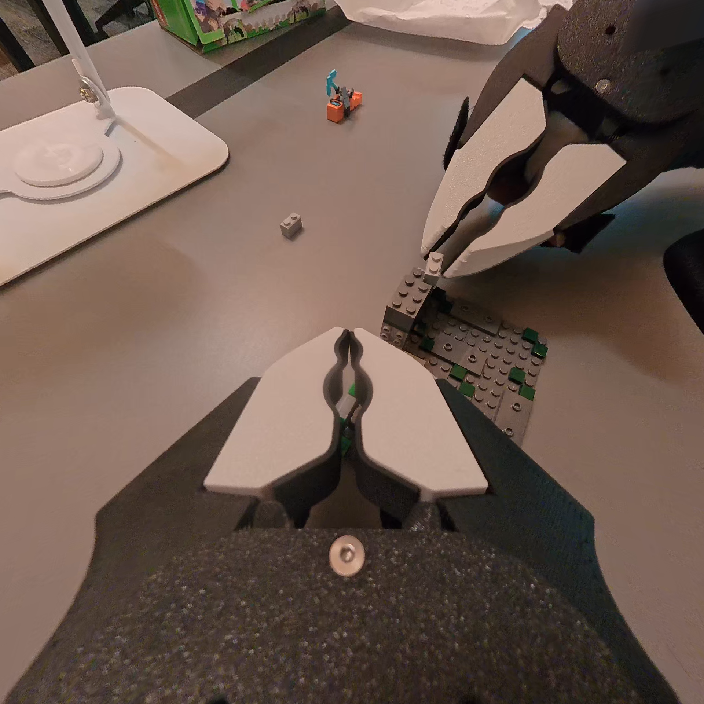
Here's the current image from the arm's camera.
Input: how far is the spot at (315, 511) from the spot at (26, 204) in real life
Measure in centimetres. Tell me briefly.
Output: Around 30.8 centimetres, point to point.
Input: How far does the camera sit from the spot at (51, 575) in centimetres? Tell me briefly.
Output: Its depth is about 13.4 centimetres.
Input: Work out how much farther the spot at (315, 511) lies from the camera than the spot at (387, 423) does. Measure in centimetres. Tell me briefly.
Output: The spot at (315, 511) is 7.0 centimetres farther back.
Input: Which has the larger depth value, the spot at (26, 204) or the spot at (431, 418)? Tell me briefly.
Output: The farther one is the spot at (26, 204).
Input: Quick one: depth of the spot at (508, 367) in centimetres? Tell me briefly.
Output: Somewhere near 18.4 centimetres.
Input: depth of the spot at (10, 296)
Measure in centimetres. Tell me briefly.
Output: 19.4 centimetres, roughly.
Input: What distance is there between the spot at (431, 418) and the spot at (387, 423) in centimetres? Tell me briefly.
Output: Roughly 1.3 centimetres in a straight line.
